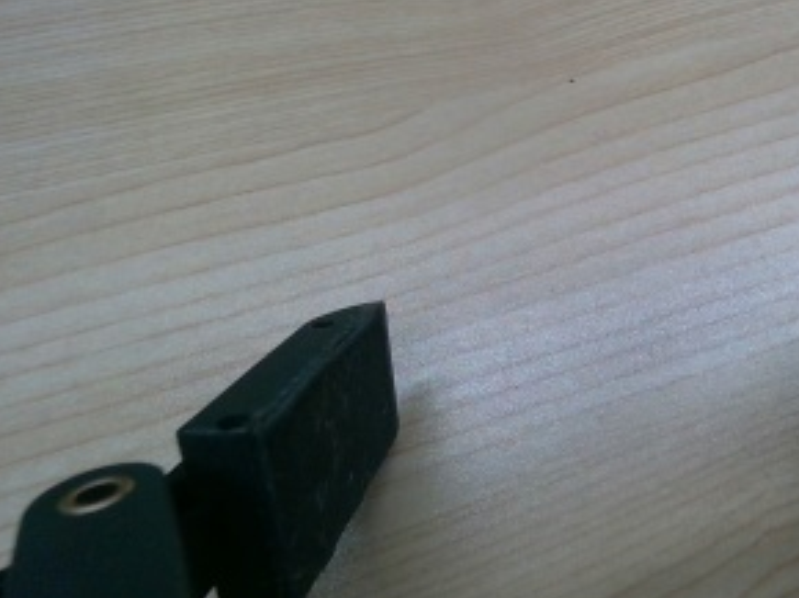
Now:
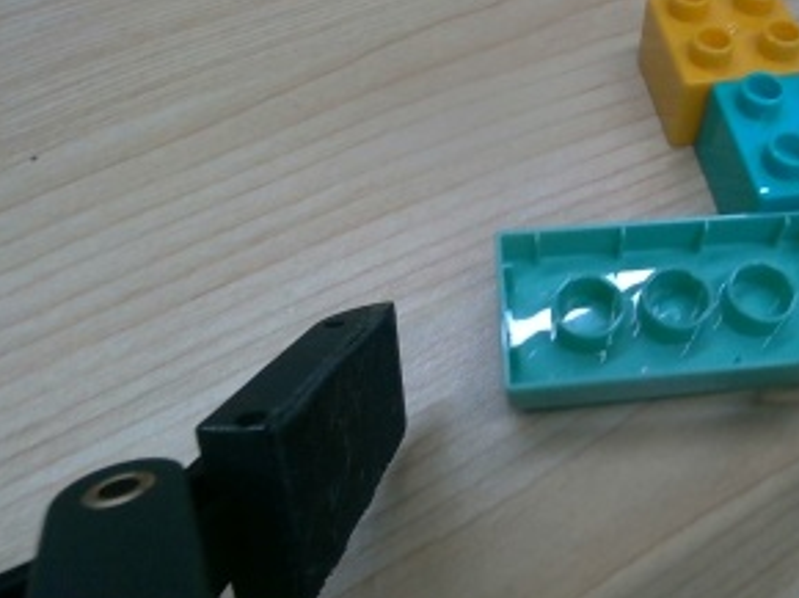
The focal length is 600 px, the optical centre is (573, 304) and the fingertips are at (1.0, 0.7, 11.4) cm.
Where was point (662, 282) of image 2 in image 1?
out of view
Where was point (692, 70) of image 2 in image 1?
out of view
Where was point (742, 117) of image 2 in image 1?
out of view
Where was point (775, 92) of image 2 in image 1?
out of view
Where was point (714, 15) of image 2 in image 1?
out of view
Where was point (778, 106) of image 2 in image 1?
out of view
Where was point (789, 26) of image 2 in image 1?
out of view
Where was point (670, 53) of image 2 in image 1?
out of view
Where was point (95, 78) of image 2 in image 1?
[607, 15]
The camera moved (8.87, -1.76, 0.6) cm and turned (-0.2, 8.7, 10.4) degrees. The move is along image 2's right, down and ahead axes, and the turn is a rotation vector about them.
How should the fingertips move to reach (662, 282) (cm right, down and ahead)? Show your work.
In image 1: out of view, so can't triangulate
Depth by eye ≈ 11.2 cm
Right of the camera = (x - centre x) × depth / focal length = (662 - 573) × 11.2 / 600 = 1.7 cm
Down from the camera = (y - centre y) × depth / focal length = (282 - 304) × 11.2 / 600 = -0.4 cm
Offset = (right, down, depth) - fingertips = (1.7, -0.4, 11.2) - (1.0, 0.7, 11.4) = (0.7, -1.1, -0.2) cm
Between the fingers? maybe
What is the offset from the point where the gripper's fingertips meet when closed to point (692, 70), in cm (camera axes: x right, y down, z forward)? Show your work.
In image 1: out of view, so can't triangulate
Depth by eye ≈ 12.8 cm
Right of the camera = (x - centre x) × depth / focal length = (692 - 573) × 12.8 / 600 = 2.5 cm
Down from the camera = (y - centre y) × depth / focal length = (70 - 304) × 12.8 / 600 = -5.0 cm
Offset = (right, down, depth) - fingertips = (2.5, -5.0, 12.8) - (1.0, 0.7, 11.4) = (1.5, -5.7, 1.4) cm
Between the fingers? no
